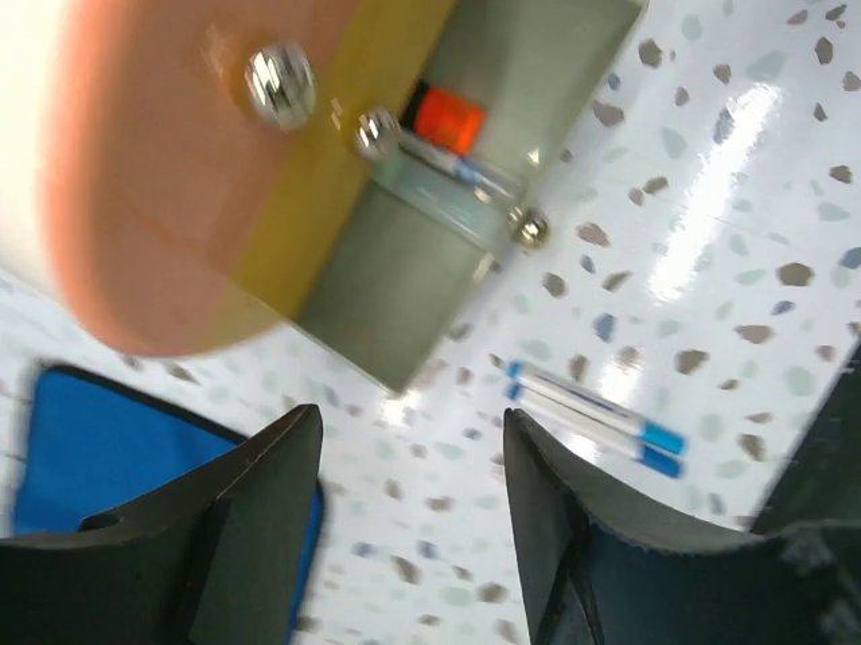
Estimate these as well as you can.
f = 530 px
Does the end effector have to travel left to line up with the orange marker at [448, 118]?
Nope.
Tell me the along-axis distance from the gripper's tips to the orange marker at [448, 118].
20.6cm from the fingertips.
